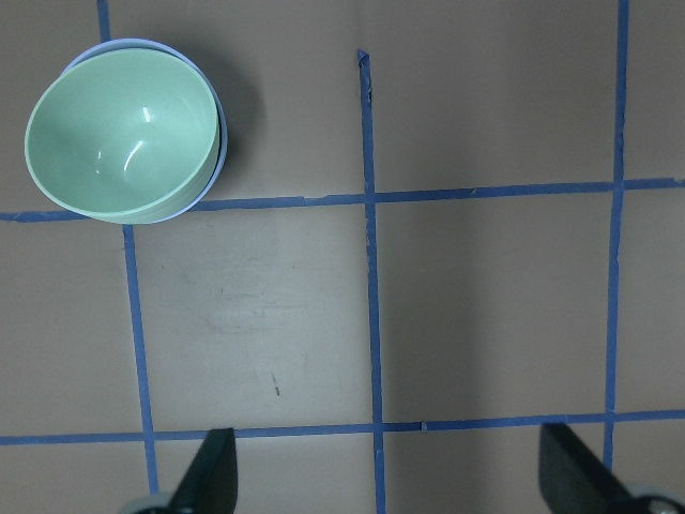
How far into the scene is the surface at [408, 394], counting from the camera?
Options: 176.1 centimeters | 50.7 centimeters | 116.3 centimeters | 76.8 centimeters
50.7 centimeters

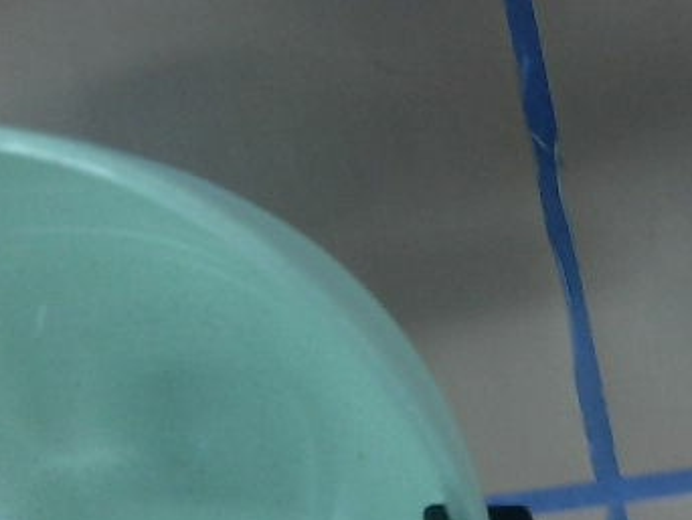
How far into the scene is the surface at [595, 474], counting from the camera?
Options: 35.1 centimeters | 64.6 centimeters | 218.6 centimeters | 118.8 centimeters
35.1 centimeters

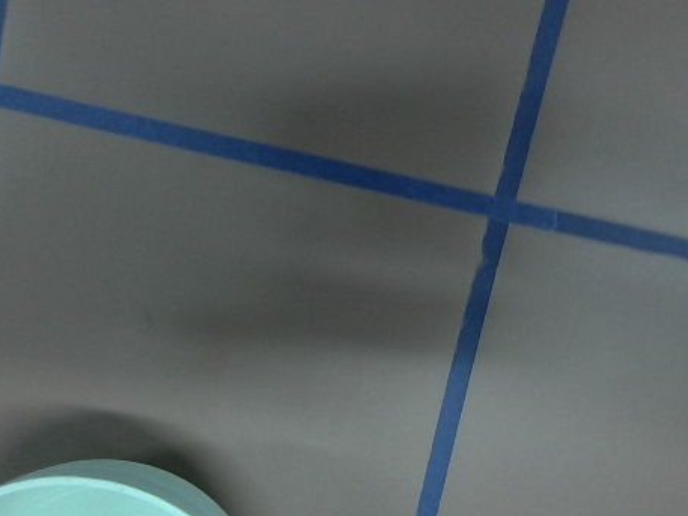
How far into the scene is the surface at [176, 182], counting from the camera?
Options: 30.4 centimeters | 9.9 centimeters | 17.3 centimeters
30.4 centimeters

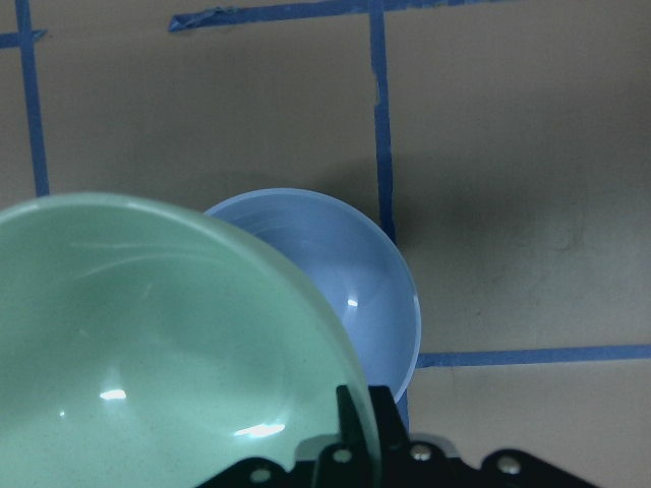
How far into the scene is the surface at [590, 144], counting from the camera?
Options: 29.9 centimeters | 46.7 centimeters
29.9 centimeters

